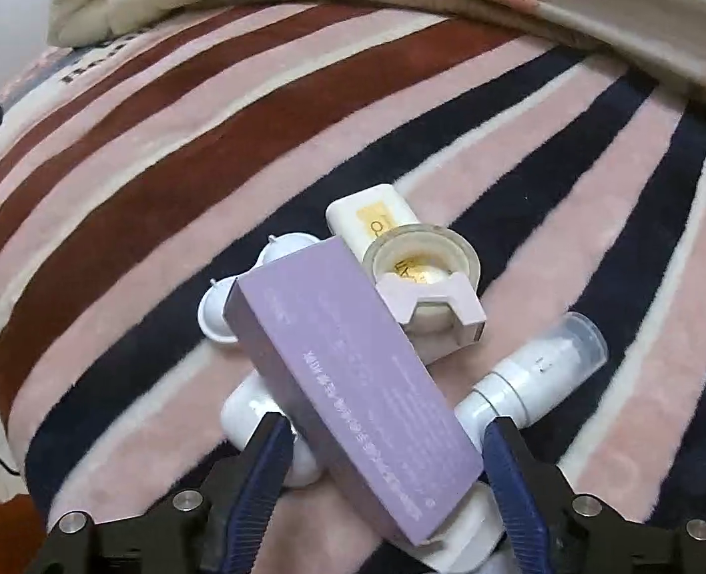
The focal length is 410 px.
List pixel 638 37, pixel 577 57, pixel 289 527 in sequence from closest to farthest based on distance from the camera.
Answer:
pixel 289 527 < pixel 638 37 < pixel 577 57

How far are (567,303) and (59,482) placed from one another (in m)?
0.235

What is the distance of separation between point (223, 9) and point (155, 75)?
0.195 meters

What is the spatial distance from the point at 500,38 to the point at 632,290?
0.289m

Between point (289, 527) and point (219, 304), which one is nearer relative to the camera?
point (289, 527)

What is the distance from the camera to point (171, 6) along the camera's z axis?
0.444 metres

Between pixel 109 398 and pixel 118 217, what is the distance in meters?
0.116

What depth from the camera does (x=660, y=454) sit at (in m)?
0.111

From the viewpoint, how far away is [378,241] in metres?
0.151

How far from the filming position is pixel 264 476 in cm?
8.9

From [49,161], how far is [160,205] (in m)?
0.191

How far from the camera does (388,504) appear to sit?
92 mm

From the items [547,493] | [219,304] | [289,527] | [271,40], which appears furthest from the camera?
[271,40]

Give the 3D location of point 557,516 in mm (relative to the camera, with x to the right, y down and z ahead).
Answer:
(40, 45, 64)

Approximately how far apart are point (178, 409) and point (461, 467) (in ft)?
0.356

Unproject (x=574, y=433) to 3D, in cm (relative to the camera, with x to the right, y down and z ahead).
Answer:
(7.9, 5.1, 12.4)

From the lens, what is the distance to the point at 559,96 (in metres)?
0.252

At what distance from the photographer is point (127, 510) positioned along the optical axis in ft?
0.407

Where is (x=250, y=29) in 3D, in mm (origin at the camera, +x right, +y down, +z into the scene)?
(-113, -277, 369)

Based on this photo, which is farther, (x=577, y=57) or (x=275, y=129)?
(x=577, y=57)

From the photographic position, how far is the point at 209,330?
6.24 inches

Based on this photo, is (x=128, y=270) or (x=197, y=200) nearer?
(x=128, y=270)

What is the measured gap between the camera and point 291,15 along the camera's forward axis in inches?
15.18
